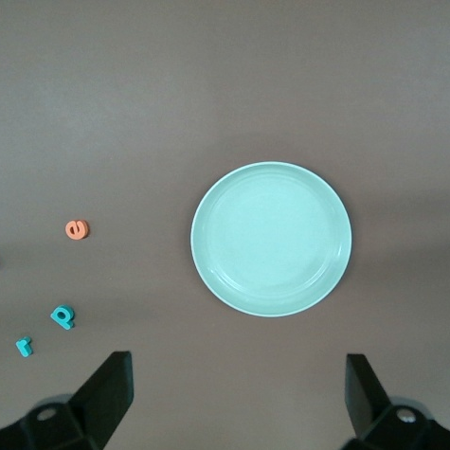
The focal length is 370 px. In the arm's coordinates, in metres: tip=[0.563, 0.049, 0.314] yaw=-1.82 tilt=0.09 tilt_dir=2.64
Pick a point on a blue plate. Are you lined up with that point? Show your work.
Blue plate: at (271, 229)
Spot straight below the gripper: (261, 226)
Offset right in the image ≈ 0.013 m
Offset up in the image ≈ -0.004 m
Image right, in the arm's axes = (cos(yaw), sin(yaw)) = (cos(-1.82), sin(-1.82)) = (-0.247, -0.969)
Image up, in the arm's axes = (-sin(yaw), cos(yaw)) = (0.969, -0.247)
Move = offset right × image right + offset up × image up = 0.013 × (-0.247, -0.969) + (-0.004) × (0.969, -0.247) = (-0.007, -0.012) m
New position = tip + move = (0.563, 0.049) + (-0.007, -0.012) = (0.556, 0.037) m
Distance to move = √((-0.007)² + (-0.012)²) = 0.014 m
Lined up (within 0.02 m)? 0.014 < 0.02, so yes
